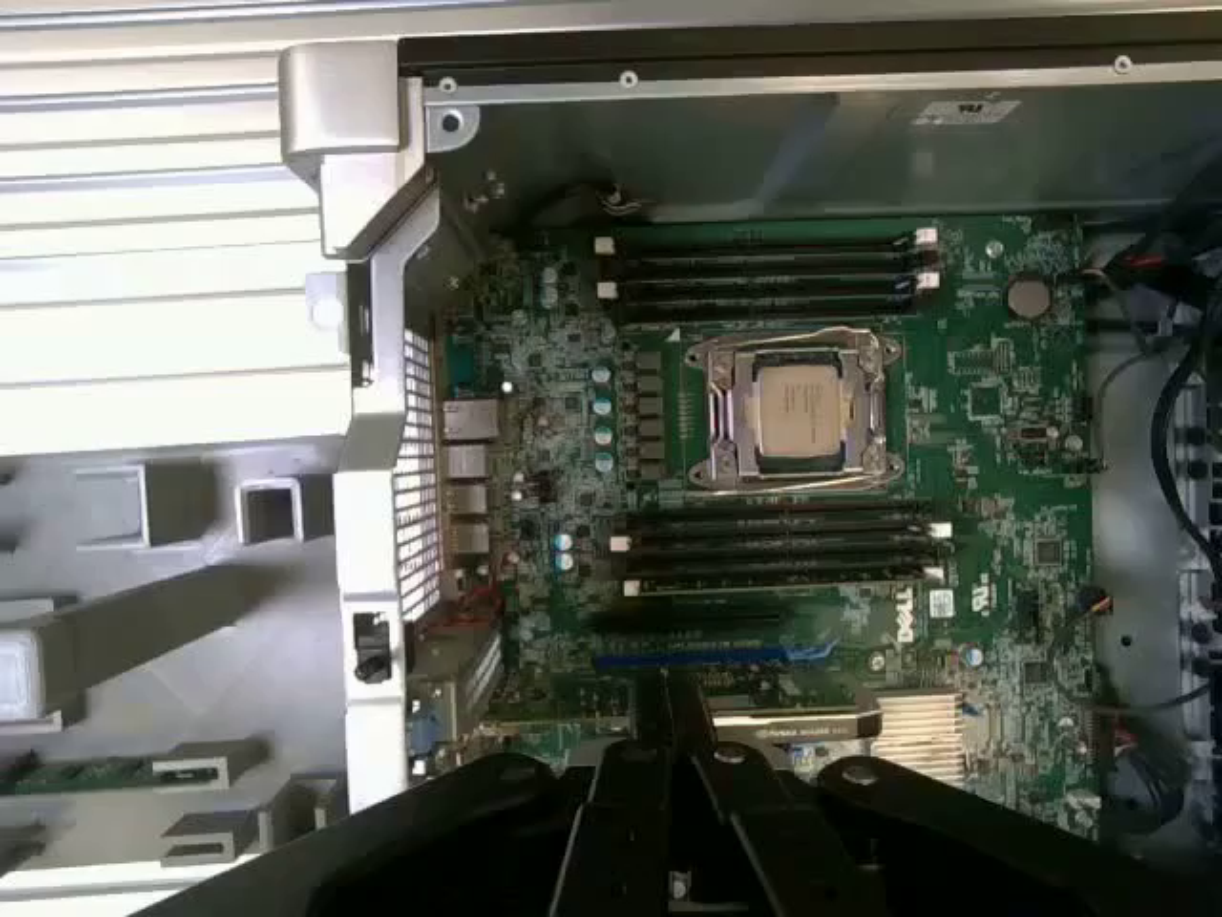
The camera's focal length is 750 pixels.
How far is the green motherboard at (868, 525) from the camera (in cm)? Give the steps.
Physical size ≈ 28.7 cm
Endpoints: (486, 528), (1090, 524)
Size in the image = √((1090 - 486)² + (528 - 524)²) = 604 px
Depth = focal length · physical size / size in the image = 750 · 28.7 / 604 = 35.6 cm
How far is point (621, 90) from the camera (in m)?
0.208
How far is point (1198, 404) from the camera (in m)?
0.341
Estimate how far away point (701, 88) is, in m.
0.208
